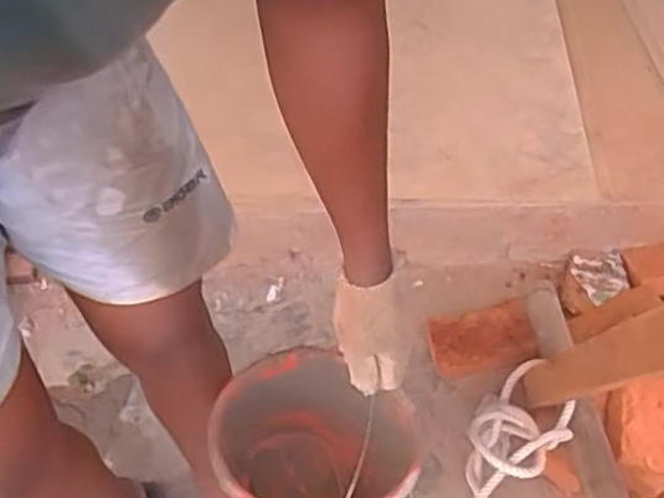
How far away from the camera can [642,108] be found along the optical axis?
1.622 m

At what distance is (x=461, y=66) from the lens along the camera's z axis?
167.6 cm

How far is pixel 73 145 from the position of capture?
621 millimetres

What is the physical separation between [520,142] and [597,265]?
0.319m

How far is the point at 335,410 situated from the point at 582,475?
36.9 centimetres

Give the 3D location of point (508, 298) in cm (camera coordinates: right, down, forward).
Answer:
(34.7, 9.7, 144.7)

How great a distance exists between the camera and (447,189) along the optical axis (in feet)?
5.059

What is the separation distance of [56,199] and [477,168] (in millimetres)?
1060

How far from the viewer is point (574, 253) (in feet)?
4.687

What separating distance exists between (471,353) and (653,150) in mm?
649

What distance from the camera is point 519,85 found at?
5.373 feet

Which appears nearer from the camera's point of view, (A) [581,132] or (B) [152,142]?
(B) [152,142]

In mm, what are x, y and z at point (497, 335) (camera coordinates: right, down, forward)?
(298, 157, 1326)

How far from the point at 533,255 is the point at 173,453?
76.5 cm

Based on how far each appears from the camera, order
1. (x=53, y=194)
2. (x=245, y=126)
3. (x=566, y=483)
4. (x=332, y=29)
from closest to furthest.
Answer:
(x=332, y=29) < (x=53, y=194) < (x=566, y=483) < (x=245, y=126)

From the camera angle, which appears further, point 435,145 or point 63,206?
point 435,145

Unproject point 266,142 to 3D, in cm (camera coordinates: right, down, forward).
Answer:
(-12.7, -20.9, 151.0)

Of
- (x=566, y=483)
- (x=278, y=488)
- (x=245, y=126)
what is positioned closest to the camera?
(x=278, y=488)

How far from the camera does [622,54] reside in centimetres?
174.2

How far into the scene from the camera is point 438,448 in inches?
49.79

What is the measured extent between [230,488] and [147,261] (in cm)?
27.6

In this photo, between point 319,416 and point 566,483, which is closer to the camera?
point 319,416

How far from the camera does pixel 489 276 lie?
1.468 m
